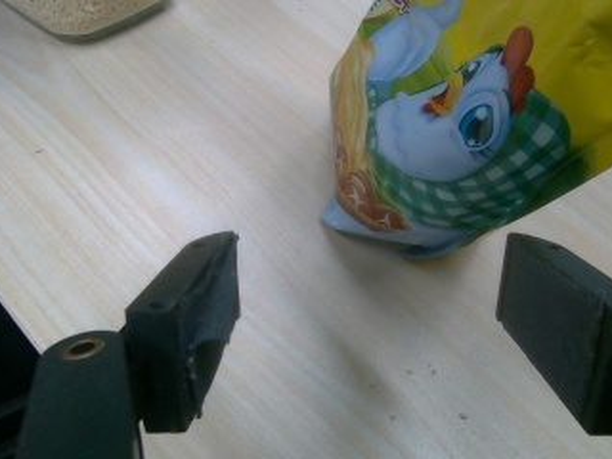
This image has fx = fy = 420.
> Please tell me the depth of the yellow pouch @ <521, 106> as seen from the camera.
around 8.3 cm
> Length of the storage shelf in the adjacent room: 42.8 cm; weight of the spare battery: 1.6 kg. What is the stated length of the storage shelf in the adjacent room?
The stated length of the storage shelf is 42.8 cm.
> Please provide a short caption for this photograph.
A colourful bag with a cartoon chicken stands on a light wooden surface before a robotic gripper.
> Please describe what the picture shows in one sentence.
Two dark gripper fingers are positioned above a pale wood-grain surface, with a brightly printed bag at the upper right and part of a clear container of beige granular material at the upper left.
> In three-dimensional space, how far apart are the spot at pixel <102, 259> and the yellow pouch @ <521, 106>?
around 13.8 cm
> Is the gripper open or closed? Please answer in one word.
Open
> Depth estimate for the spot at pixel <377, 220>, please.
around 14.0 cm
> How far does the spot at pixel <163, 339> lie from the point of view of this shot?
around 6.5 cm
